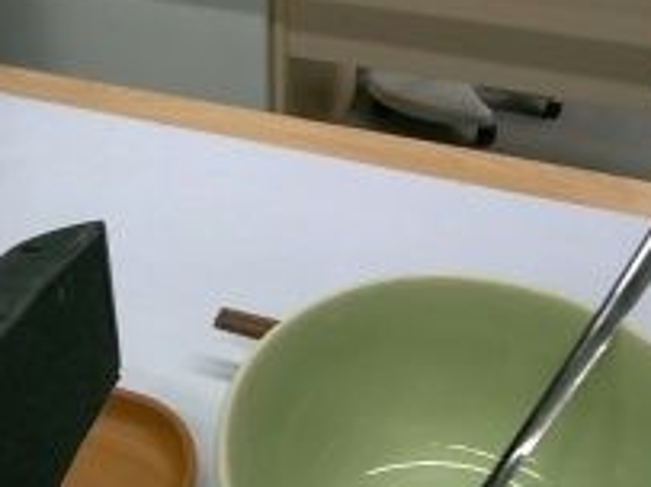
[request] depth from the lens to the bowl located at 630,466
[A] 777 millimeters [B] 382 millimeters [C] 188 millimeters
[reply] C
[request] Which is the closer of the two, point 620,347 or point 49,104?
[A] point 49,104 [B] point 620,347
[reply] B
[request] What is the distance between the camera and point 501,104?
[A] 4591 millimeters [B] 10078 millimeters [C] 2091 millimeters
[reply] C
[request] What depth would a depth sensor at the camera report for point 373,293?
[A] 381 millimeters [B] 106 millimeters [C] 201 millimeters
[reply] C
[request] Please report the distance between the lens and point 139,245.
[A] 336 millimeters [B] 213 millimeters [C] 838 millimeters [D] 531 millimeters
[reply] A
